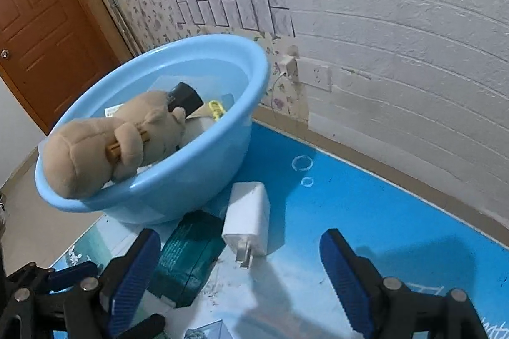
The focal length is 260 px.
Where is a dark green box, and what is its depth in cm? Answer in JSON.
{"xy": [189, 253], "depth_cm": 19.5}
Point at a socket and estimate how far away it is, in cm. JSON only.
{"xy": [321, 76], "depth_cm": 70.4}
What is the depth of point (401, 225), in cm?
16.8
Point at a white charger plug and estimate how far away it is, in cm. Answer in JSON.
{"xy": [248, 219], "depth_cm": 16.7}
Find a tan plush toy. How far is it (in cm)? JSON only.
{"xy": [106, 144], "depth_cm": 12.6}
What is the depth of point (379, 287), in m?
0.069
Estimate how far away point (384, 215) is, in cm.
17.8
